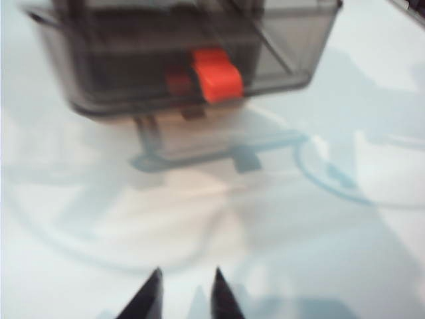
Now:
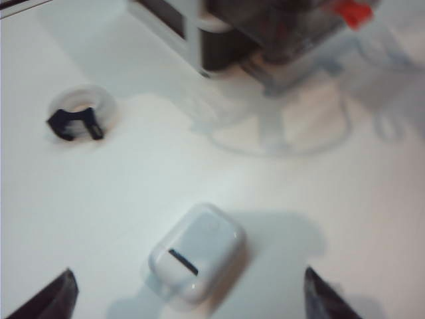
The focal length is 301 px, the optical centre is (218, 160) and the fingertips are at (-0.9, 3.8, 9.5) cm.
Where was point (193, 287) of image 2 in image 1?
out of view
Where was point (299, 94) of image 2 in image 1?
[170, 178]
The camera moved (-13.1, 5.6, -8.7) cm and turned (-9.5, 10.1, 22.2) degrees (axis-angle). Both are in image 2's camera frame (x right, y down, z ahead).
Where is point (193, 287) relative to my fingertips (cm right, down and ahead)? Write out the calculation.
Same point in image 1: out of view, so can't triangulate
Depth by eye: about 16.2 cm
Right of the camera = (x - centre x) * depth / focal length = (193 - 218) * 16.2 / 301 = -1.3 cm
Down from the camera = (y - centre y) * depth / focal length = (287 - 160) * 16.2 / 301 = 6.8 cm
Offset = (right, down, depth) - fingertips = (-1.3, 6.8, 16.2) - (-0.9, 3.8, 9.5) = (-0.4, 3.0, 6.7) cm
Would closing now pinch that exact spot? no
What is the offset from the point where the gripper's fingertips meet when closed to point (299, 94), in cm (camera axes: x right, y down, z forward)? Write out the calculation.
Same point in image 1: (170, 178)
Lens distortion: small
Without the rotation = (170, 178) rotated by (9.5, -10.1, -22.2) degrees = (116, 157)
Shift in x = 116 - 299 = -183 px
Pixels from centre = 116 - 218 = -102 px
Depth = (focal length * move right - pixels from centre * move ahead) / shift = (301 * (-13.1) - (-102) * (-8.7)) / (-183) = (-3943.1 - 887.4) / (-183) = -4830.5 / (-183) = 26.4 cm
Right of the camera = (x - centre x) * depth / focal length = (299 - 218) * 26.4 / 301 = 7.1 cm
Down from the camera = (y - centre y) * depth / focal length = (94 - 160) * 26.4 / 301 = -5.8 cm
Offset = (right, down, depth) - fingertips = (7.1, -5.8, 26.4) - (-0.9, 3.8, 9.5) = (8.0, -9.6, 16.9) cm
Would closing now pinch that exact spot? no
